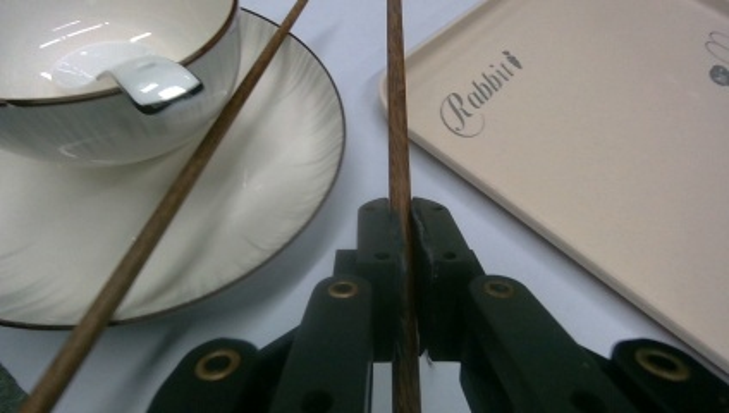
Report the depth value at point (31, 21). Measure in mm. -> approximately 160 millimeters
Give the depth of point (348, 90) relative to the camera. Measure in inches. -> approximately 9.2 inches
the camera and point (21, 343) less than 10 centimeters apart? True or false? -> false
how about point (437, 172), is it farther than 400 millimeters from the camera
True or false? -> false
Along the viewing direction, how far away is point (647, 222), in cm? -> approximately 21.8 centimeters
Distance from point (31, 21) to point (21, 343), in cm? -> approximately 13.3 centimeters
